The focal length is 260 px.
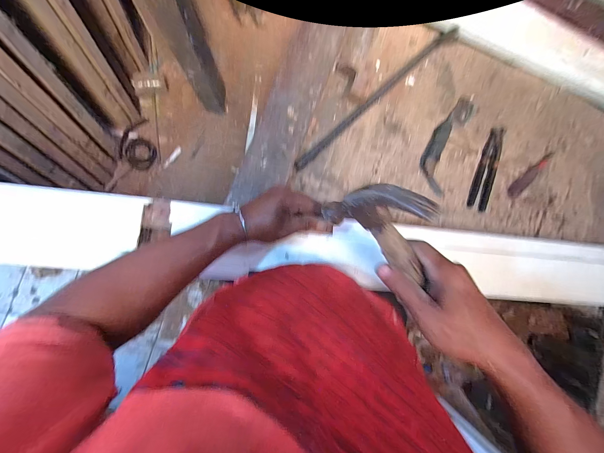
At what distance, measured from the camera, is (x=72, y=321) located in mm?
231

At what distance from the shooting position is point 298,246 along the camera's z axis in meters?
0.486

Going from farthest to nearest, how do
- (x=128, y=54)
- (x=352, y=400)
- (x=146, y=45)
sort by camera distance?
(x=146, y=45), (x=128, y=54), (x=352, y=400)

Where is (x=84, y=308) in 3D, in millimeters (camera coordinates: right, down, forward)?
(-202, 76, 240)

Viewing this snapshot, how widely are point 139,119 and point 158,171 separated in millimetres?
241

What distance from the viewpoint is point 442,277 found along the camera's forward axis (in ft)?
0.837

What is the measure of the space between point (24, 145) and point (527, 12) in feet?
4.653

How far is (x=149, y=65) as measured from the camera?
1209 mm

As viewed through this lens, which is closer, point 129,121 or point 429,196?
point 429,196

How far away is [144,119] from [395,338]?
137.2 cm

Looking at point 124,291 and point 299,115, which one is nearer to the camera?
point 124,291

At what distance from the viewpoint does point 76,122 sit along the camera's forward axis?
885 mm

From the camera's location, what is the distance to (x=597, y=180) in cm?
69.1

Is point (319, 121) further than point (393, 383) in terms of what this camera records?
Yes

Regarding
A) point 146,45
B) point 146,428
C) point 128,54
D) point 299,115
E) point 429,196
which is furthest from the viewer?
point 146,45

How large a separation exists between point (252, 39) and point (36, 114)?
3.080ft

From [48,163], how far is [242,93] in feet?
2.551

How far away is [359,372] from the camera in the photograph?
0.225m

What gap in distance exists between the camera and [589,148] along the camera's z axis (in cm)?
69.1

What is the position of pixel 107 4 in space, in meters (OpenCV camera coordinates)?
(-0.679, -0.777, 0.906)

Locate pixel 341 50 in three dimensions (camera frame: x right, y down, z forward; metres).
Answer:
(0.095, -0.423, 0.623)

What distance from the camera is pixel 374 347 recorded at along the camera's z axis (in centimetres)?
24.4

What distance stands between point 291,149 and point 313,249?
0.730 feet
